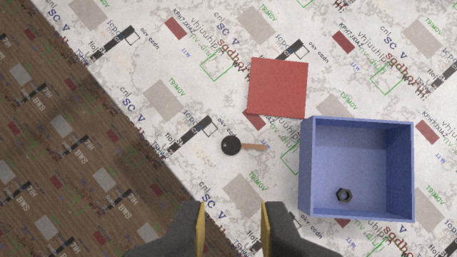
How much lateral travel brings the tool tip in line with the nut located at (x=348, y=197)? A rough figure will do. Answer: Right by 14 cm.
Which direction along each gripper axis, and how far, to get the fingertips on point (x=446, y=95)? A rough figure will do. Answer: Right by 28 cm; up by 3 cm; forward by 27 cm.
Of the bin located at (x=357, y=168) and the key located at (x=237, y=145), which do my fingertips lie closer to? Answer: The key.
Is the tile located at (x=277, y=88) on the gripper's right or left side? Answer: Right.
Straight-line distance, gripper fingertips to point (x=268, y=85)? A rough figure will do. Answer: 26 cm.
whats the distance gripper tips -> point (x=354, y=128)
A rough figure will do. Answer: 29 cm.
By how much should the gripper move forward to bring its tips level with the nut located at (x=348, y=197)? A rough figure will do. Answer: 21 cm.
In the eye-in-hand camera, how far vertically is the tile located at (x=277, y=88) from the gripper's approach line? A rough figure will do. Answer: Up by 4 cm.
